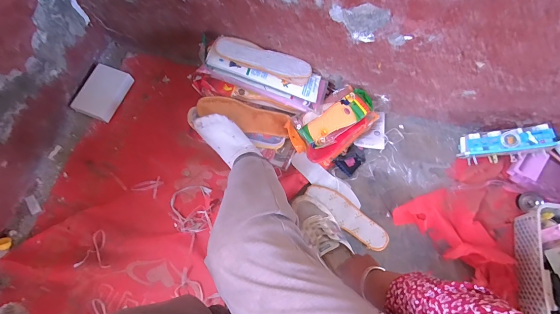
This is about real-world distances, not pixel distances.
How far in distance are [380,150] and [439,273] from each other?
1.094 ft

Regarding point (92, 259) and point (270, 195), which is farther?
point (92, 259)

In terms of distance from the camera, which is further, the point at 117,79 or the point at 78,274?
the point at 117,79

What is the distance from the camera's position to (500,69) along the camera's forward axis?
1.966 feet

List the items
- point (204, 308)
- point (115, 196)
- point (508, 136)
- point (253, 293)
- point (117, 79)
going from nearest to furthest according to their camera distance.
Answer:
point (253, 293) → point (204, 308) → point (508, 136) → point (115, 196) → point (117, 79)

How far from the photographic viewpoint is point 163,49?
88.3 centimetres

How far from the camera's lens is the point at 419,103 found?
2.525ft

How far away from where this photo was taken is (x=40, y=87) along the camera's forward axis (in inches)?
28.60

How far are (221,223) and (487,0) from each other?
55.0 cm

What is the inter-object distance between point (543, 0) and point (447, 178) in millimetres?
431

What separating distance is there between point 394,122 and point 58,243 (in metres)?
0.943

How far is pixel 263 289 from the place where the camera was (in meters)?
0.316

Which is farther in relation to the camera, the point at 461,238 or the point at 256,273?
the point at 461,238

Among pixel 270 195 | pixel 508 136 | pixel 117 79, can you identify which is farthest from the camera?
pixel 117 79

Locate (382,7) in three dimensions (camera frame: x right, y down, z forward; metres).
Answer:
(0.190, -0.276, 0.536)

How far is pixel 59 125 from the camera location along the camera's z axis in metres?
0.801

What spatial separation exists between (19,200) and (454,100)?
113.1 cm

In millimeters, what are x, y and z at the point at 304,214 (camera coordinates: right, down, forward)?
(59, 140, 699)

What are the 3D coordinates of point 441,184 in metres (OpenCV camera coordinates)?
(0.424, 0.072, 0.760)

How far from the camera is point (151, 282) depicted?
701 mm

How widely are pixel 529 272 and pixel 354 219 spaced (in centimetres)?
39.4

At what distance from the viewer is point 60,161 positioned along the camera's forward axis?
0.790 meters

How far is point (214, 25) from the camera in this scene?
715 mm
